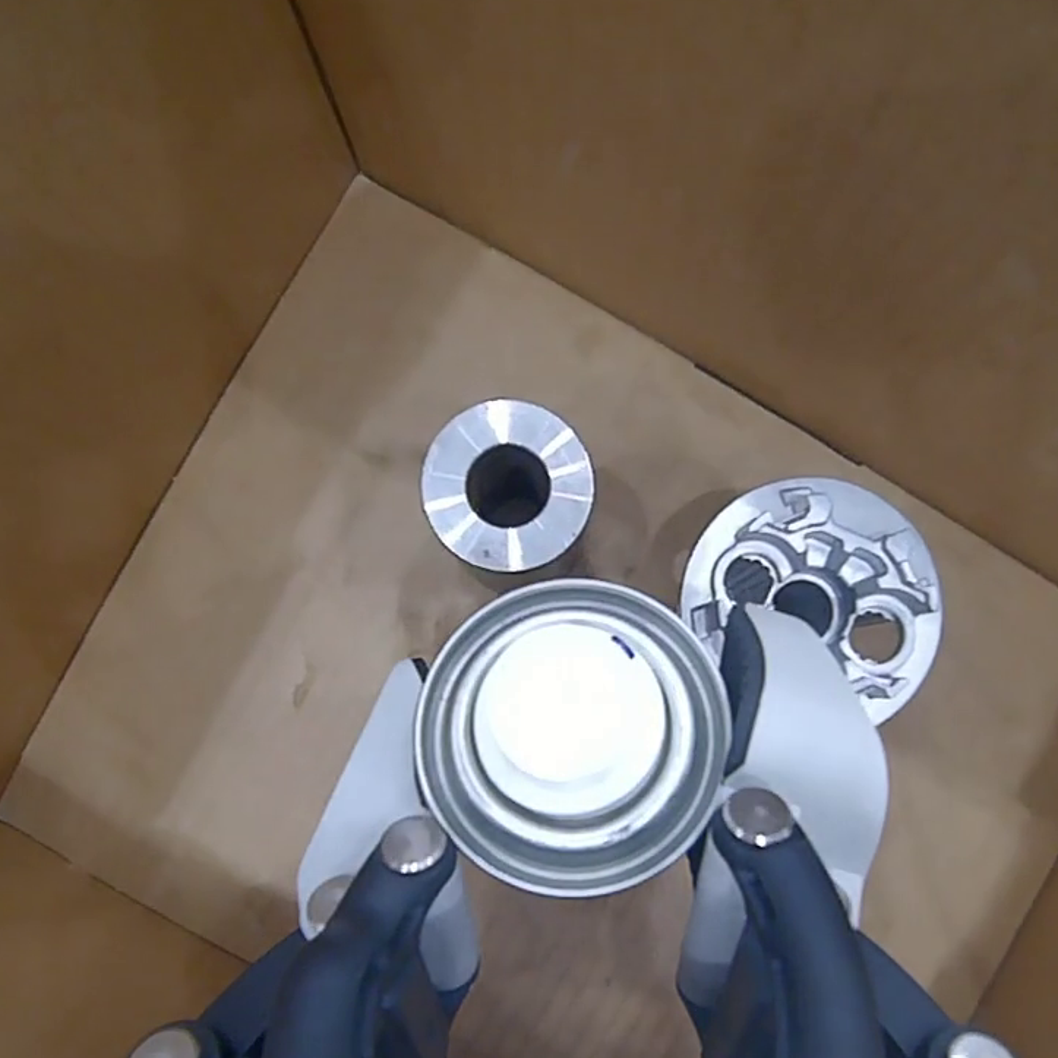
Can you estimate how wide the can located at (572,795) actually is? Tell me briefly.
Probably around 38 mm.

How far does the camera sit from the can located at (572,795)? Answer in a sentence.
Its depth is about 91 mm.

